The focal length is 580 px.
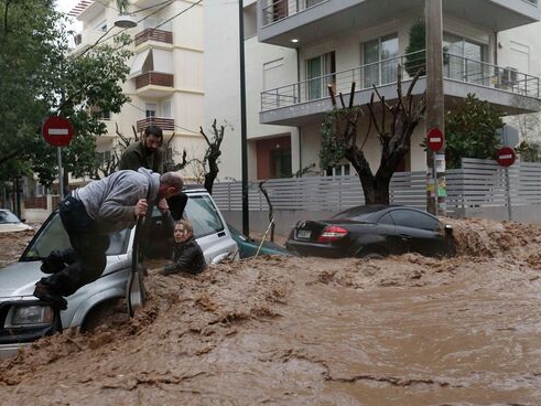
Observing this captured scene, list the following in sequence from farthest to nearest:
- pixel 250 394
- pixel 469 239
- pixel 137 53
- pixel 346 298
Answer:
1. pixel 137 53
2. pixel 469 239
3. pixel 346 298
4. pixel 250 394

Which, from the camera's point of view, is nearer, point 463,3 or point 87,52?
point 87,52

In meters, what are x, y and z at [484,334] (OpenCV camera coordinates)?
(1.69, 1.04, 4.69)

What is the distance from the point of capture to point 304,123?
21.4 meters

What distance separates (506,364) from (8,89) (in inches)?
370

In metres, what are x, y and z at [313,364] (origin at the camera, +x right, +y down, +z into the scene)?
(0.28, 1.06, 3.84)

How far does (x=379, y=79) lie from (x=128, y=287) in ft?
51.5

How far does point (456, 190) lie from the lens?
48.1 ft

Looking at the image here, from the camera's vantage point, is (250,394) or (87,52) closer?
(250,394)

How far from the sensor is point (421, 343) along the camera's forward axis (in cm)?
450

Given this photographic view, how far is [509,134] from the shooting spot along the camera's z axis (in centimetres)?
1461

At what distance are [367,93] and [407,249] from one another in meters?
9.83

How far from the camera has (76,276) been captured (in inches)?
166

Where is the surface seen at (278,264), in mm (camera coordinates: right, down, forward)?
(89, 717, 6859)

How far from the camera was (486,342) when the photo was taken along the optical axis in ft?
14.7

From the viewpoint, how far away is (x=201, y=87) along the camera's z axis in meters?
34.3

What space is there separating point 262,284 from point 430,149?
717cm

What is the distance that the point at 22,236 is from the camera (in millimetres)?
18051

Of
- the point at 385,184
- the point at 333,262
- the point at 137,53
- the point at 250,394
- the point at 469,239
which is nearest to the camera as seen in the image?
the point at 250,394

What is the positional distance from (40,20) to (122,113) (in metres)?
24.7

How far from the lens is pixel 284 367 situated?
3757mm

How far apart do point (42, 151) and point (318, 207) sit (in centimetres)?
783

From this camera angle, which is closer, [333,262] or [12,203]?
[333,262]
